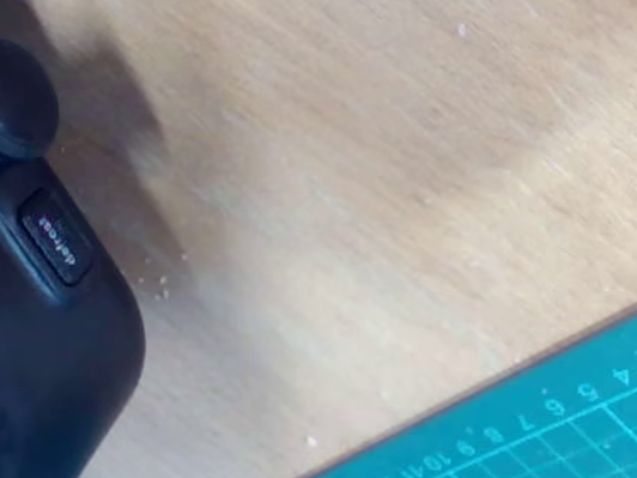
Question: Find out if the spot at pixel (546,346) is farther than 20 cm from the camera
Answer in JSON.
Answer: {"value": true}

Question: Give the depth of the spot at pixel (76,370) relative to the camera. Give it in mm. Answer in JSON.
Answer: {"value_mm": 276}

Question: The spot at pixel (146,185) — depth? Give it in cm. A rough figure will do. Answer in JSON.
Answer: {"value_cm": 33}

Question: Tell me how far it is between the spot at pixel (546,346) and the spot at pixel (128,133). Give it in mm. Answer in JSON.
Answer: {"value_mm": 166}

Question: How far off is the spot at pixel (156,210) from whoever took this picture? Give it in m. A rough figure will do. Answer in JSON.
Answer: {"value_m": 0.33}

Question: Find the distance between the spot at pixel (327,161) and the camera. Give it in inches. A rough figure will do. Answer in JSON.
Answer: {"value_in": 12}

